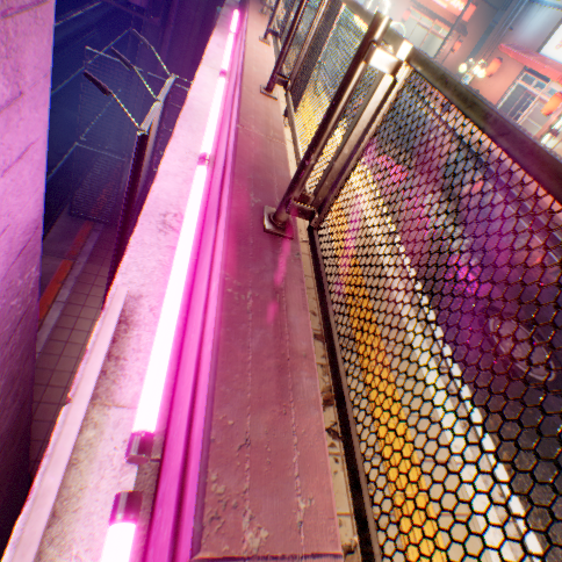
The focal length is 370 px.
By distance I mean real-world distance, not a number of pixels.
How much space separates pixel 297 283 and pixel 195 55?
26.8m

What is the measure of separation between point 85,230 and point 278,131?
31.0ft

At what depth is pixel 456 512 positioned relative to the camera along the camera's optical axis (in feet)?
8.90

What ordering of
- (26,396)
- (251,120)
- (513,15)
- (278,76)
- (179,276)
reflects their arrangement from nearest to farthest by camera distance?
1. (179,276)
2. (251,120)
3. (278,76)
4. (26,396)
5. (513,15)

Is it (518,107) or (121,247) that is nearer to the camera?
(121,247)

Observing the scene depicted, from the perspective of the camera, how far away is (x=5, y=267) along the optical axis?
253 cm

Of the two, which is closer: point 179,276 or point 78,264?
point 179,276

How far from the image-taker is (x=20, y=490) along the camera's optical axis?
19.3ft

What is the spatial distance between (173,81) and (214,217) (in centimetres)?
511

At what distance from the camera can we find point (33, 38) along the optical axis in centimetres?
186

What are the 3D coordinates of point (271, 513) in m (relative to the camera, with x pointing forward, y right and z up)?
(1.30, -0.02, -0.75)

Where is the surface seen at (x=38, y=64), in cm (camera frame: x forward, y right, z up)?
(202, -129, 117)

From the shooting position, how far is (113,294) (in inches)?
100

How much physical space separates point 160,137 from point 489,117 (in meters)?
7.73

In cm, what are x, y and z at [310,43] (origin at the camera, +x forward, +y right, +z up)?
(368, 32, 251)

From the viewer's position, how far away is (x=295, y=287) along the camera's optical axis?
2.08m

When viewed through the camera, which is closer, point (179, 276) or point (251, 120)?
point (179, 276)

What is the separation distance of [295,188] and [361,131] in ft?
1.67

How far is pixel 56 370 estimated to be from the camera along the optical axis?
27.5ft

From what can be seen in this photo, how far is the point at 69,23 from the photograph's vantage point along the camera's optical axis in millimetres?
20337

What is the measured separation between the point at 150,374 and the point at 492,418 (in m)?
3.61

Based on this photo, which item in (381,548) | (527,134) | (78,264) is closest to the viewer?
(527,134)

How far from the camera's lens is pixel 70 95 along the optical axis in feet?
58.3
